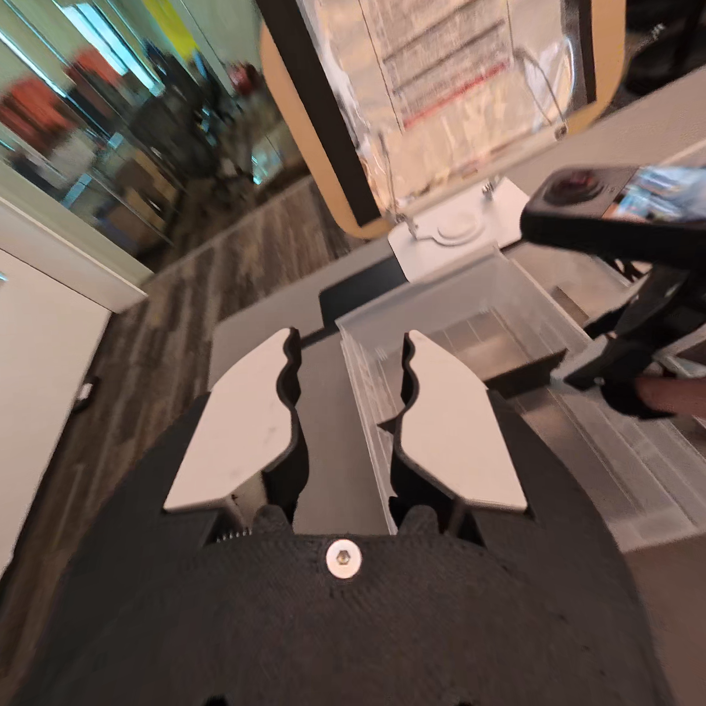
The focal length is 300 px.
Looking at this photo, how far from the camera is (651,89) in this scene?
1.371 metres

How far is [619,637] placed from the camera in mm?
45

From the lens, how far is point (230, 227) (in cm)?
276.3

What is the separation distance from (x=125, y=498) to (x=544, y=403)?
0.373 m

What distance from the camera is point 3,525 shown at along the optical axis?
1754 mm

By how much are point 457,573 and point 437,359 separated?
0.068 metres

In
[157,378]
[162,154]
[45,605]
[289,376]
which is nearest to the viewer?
[289,376]

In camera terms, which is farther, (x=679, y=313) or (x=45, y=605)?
(x=45, y=605)

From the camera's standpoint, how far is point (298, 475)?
73 mm

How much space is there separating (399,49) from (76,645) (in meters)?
0.436

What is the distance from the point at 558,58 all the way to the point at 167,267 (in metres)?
3.431

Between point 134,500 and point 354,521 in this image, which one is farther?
point 354,521

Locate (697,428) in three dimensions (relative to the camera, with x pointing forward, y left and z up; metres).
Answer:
(0.268, -0.311, -0.069)

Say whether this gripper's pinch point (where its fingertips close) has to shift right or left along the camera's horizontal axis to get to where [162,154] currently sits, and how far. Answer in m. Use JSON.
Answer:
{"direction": "left", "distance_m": 1.745}

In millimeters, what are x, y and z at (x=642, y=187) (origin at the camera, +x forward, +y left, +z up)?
(135, -132, 76)

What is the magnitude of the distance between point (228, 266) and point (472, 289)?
2.402 metres

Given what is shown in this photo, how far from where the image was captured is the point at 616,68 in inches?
12.27

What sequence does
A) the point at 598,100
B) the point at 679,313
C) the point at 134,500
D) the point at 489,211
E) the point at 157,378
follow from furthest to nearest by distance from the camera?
the point at 157,378 → the point at 489,211 → the point at 598,100 → the point at 679,313 → the point at 134,500

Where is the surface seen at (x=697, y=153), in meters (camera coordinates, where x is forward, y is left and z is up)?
(0.337, -0.392, 0.227)

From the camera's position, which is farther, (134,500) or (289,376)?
(289,376)

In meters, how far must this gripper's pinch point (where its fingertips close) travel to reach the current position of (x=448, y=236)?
0.430

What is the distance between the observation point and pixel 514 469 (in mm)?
68

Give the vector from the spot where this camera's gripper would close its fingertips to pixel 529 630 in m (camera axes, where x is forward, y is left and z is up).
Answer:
(-0.102, -0.026, -0.049)

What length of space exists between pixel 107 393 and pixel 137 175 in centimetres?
243.7

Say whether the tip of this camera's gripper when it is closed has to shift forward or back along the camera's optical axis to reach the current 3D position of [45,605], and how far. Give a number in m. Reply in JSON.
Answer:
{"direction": "forward", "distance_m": 1.329}

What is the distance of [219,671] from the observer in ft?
0.128

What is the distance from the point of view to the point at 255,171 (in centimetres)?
283.3
